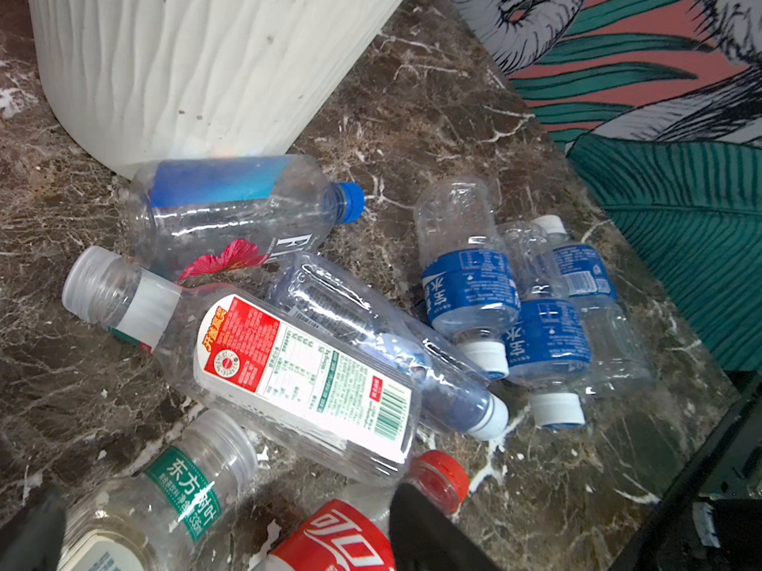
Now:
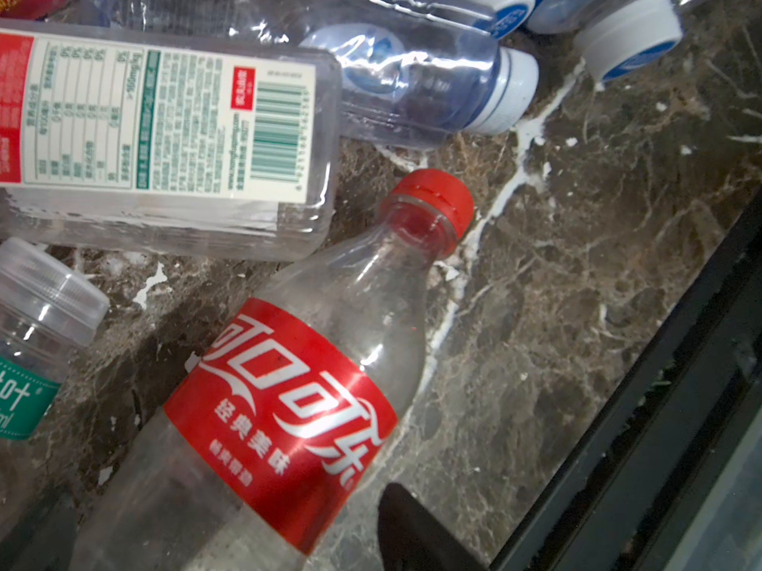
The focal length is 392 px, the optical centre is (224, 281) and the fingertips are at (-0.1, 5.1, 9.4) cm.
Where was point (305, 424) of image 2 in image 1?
out of view
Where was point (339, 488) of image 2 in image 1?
out of view
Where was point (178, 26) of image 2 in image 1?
[331, 324]
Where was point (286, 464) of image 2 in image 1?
out of view
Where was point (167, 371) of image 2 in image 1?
[255, 528]
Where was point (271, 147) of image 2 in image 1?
[385, 425]
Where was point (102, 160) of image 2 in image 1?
[300, 398]
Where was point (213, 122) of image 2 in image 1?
[359, 401]
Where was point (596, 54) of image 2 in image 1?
[537, 411]
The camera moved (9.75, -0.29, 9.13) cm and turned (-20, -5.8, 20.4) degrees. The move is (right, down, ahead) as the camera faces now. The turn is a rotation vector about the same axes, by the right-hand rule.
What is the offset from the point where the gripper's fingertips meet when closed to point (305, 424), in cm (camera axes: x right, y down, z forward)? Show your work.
In image 1: out of view, so can't triangulate
Depth ≈ 10.4 cm
Right of the camera ≈ 2.2 cm
Down from the camera ≈ 3.6 cm
Offset = (right, down, depth) - fingertips = (2.2, 3.6, 10.4) - (-0.1, 5.1, 9.4) = (2.3, -1.5, 1.0) cm
If I closed now, would that point be between the fingertips? no
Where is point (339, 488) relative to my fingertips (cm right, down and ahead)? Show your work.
In image 1: out of view, so can't triangulate
Depth ≈ 10.8 cm
Right of the camera ≈ 3.2 cm
Down from the camera ≈ 5.3 cm
Offset = (right, down, depth) - fingertips = (3.2, 5.3, 10.8) - (-0.1, 5.1, 9.4) = (3.3, 0.2, 1.4) cm
If I closed now, would that point be between the fingertips? maybe
